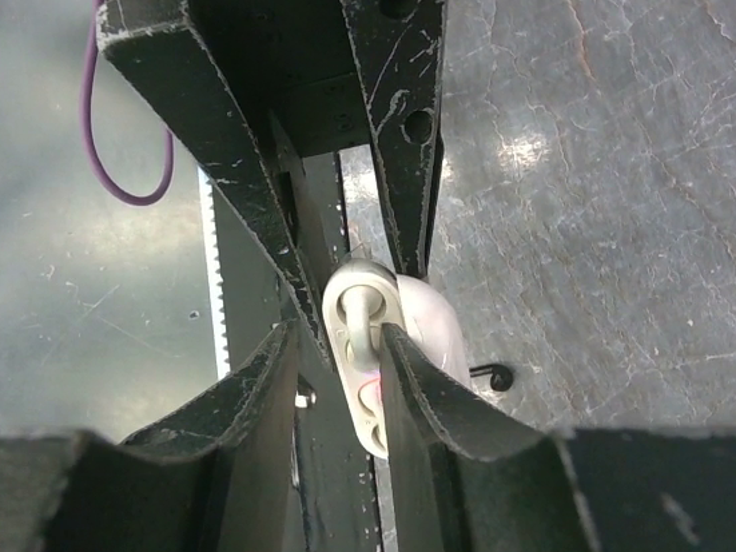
Input: Relative to the spot at pixel (500, 382), how far back does the spot at pixel (48, 158) sit? No need to be exact. Answer in a sentence.
Output: The spot at pixel (48, 158) is farther by 15 cm.
Input: Is the separation between the spot at pixel (597, 209) and the camera under 81 cm?
Output: yes
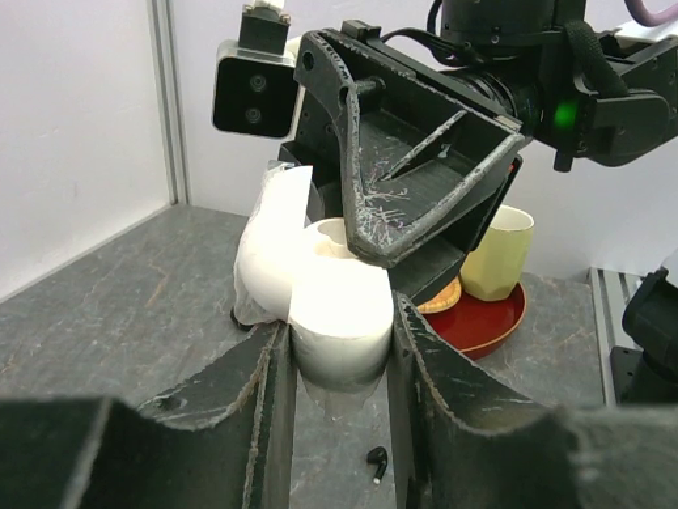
Input: Is the separation between the spot at pixel (111, 245) and the camera under 40 cm?
Output: no
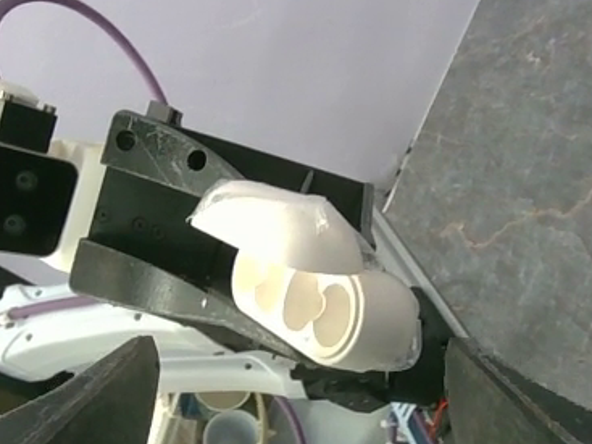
Input: Is the separation between the spot at pixel (466, 251) and the camera under 100 cm?
Output: yes
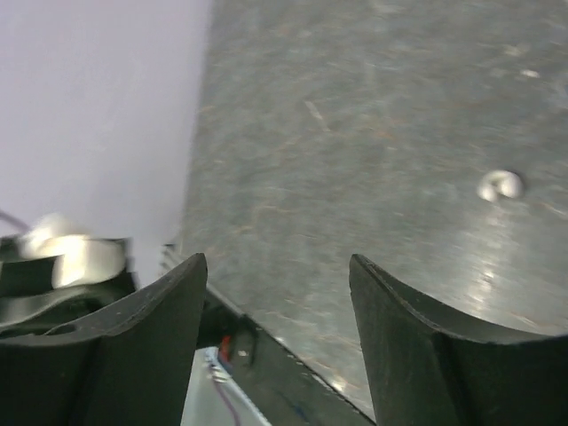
Input: Is the separation between the spot at pixel (209, 34) and the camera under 100 cm?
Output: yes
